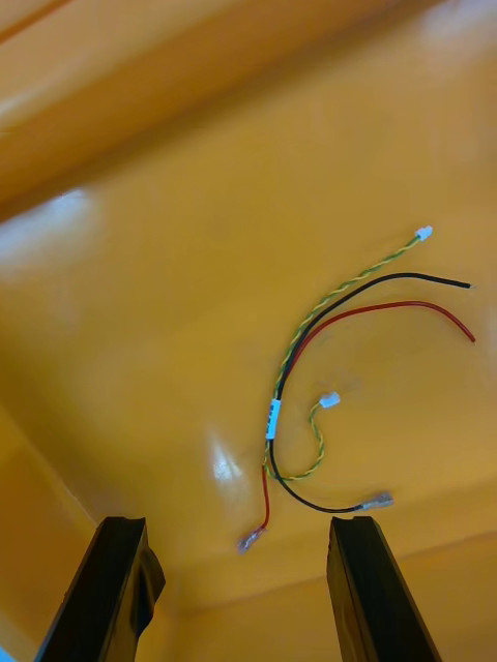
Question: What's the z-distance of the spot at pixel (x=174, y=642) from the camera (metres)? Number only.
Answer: 0.259

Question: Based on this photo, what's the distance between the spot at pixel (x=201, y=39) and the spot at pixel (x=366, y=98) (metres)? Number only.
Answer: 0.075

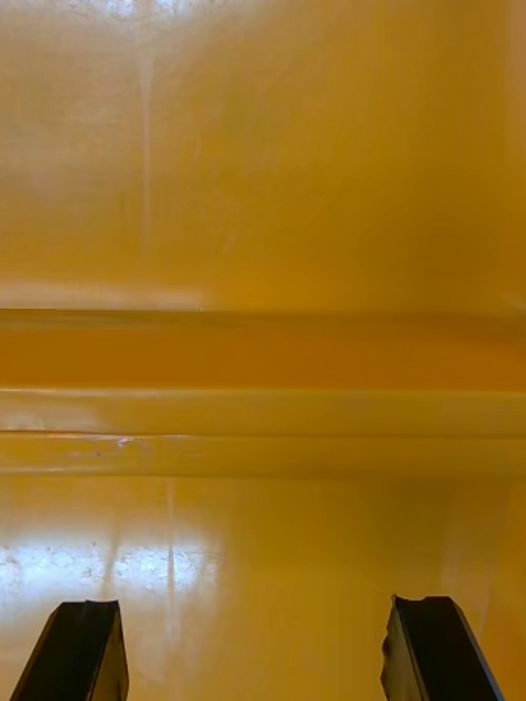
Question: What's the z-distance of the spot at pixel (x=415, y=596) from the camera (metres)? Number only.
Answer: 0.280

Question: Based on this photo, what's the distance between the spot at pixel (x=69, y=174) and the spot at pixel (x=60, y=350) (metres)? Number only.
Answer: 0.066

